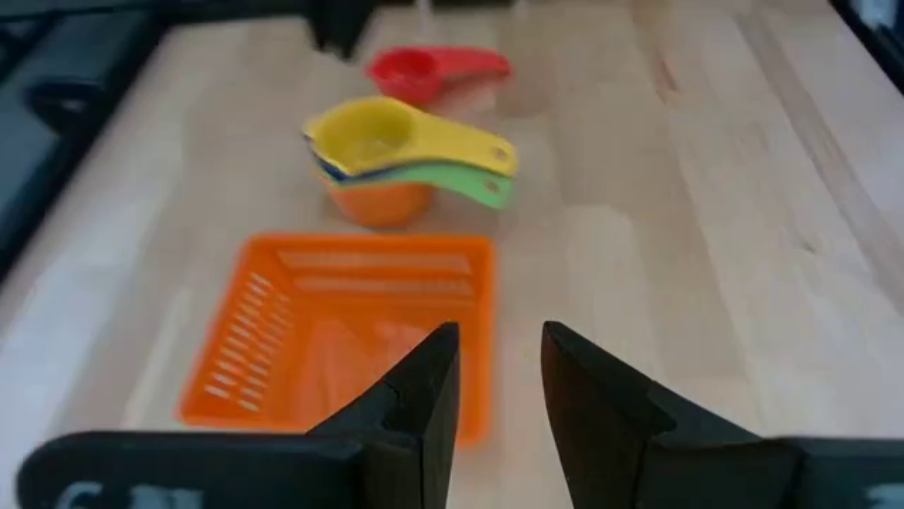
To line the gripper up with the basket seen at [341, 297], it needs to move 0.089 m left.
Only counting the approach direction, the basket seen at [341, 297] is forward of the fingertip plane by 0.185 m.
